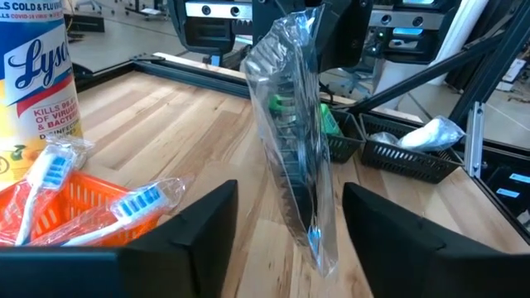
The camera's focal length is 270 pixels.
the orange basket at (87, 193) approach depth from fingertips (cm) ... 10.6
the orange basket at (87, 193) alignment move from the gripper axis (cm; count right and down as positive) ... -16.5, 5.7
